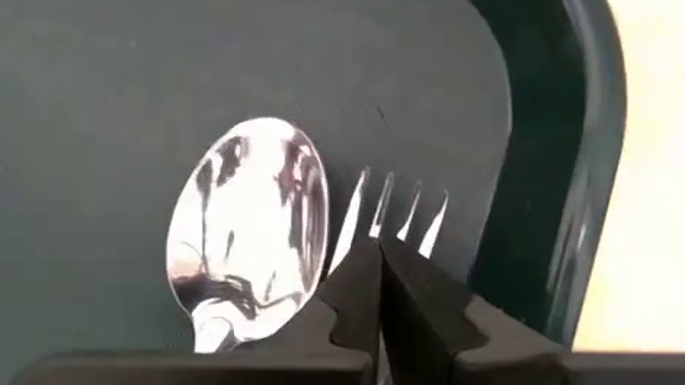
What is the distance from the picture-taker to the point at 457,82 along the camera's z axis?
12.5cm

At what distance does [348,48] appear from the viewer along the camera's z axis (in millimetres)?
126

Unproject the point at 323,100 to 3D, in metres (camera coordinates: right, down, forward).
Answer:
(-0.005, -0.025, 0.124)

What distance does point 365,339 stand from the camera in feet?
0.202

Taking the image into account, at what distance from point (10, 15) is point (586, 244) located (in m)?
0.162

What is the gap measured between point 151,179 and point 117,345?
0.044 meters

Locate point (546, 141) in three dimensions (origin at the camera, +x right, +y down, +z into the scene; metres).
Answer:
(0.050, -0.013, 0.116)

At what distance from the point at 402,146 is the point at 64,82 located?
94mm

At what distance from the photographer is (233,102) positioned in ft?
0.408

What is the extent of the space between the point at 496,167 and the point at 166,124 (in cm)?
8.8

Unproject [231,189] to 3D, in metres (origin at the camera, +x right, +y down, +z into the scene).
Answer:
(-0.028, -0.001, 0.118)

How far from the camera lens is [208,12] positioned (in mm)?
126

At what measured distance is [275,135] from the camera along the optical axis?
0.120m

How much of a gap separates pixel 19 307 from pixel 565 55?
0.506ft

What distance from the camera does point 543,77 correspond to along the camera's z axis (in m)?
0.119

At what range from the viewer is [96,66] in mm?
124

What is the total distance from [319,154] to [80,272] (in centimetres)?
7.0

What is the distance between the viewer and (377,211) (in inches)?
4.80
